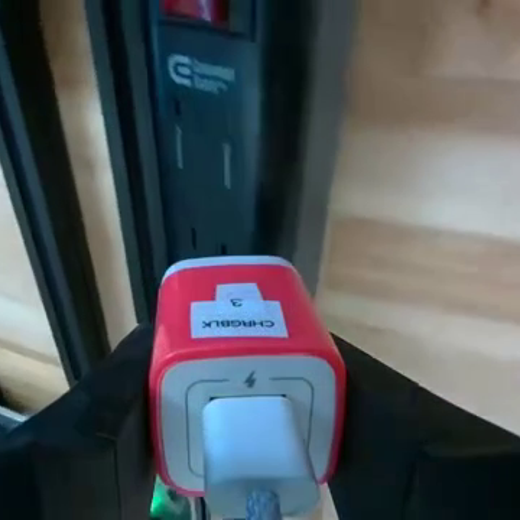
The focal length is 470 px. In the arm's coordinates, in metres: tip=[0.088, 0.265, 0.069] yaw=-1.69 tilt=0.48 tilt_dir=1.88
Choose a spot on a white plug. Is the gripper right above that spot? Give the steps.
White plug: at (256, 457)
Where the gripper would land: (308, 221)
Error right in the image ≈ 0.016 m (measured parallel to the ground, though from here the point appears left of the landing spot)
Error up in the image ≈ 0.013 m (measured parallel to the ground, though from here the point appears below the landing spot)
Image right, in the arm's axes = (cos(yaw), sin(yaw)) = (cos(-1.69), sin(-1.69)) = (-0.119, -0.993)
Image up, in the arm's axes = (-sin(yaw), cos(yaw)) = (0.993, -0.119)
Move = error right * image right + error up * image up = 0.016 * (-0.119, -0.993) + 0.013 * (0.993, -0.119) = (0.011, -0.017) m
New position = tip + move = (0.088, 0.265) + (0.011, -0.017) = (0.099, 0.248) m
Distance to move = sqrt(0.011^2 + (-0.017)^2) = 0.02025 m
Lined up (within 0.02 m)? 0.02025 >= 0.02, so no
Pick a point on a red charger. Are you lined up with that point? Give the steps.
Red charger: at (243, 345)
Where the gripper would land: (308, 221)
Error right in the image ≈ 0.009 m (measured parallel to the ground, though from here the point appears left of the landing spot)
Error up in the image ≈ 0.023 m (measured parallel to the ground, though from here the point appears below the landing spot)
Image right, in the arm's axes = (cos(yaw), sin(yaw)) = (cos(-1.69), sin(-1.69)) = (-0.119, -0.993)
Image up, in the arm's axes = (-sin(yaw), cos(yaw)) = (0.993, -0.119)
Move = error right * image right + error up * image up = 0.009 * (-0.119, -0.993) + 0.023 * (0.993, -0.119) = (0.022, -0.012) m
New position = tip + move = (0.088, 0.265) + (0.022, -0.012) = (0.110, 0.253) m
Distance to move = sqrt(0.022^2 + (-0.012)^2) = 0.025 m
Lined up (within 0.02 m)? 0.025 >= 0.02, so no
